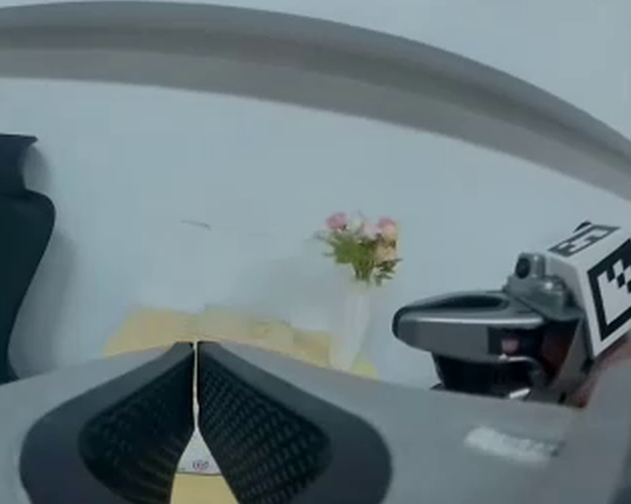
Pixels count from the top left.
[INFO] the spot at pixel (218,260) z-depth: 775 millimetres
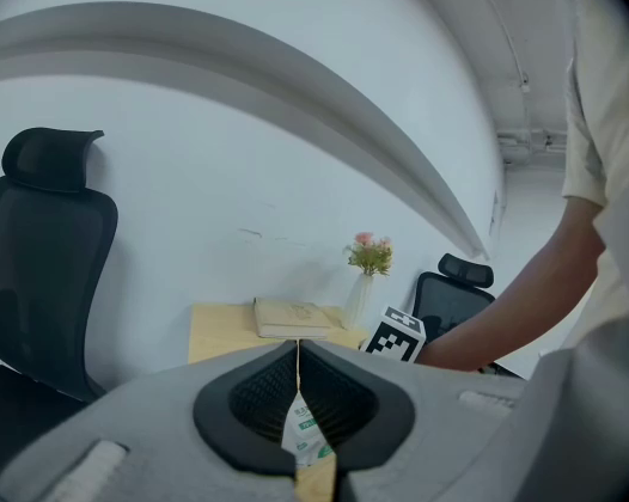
[INFO] the spot at pixel (294,322) z-depth: 499 millimetres
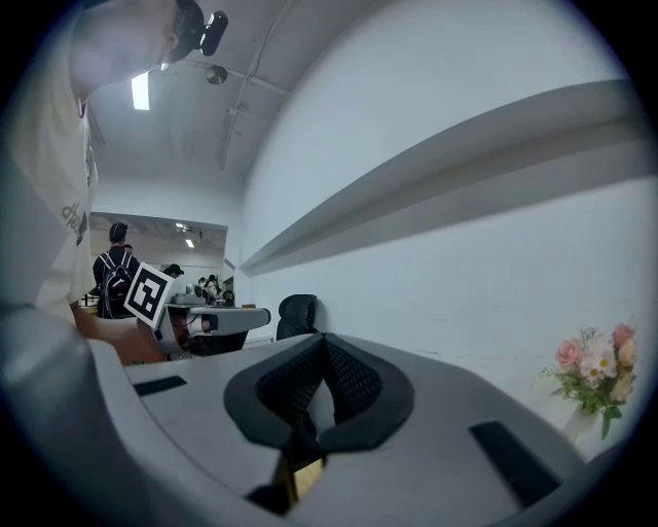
[INFO] the spot at pixel (439,301) z-depth: 365 millimetres
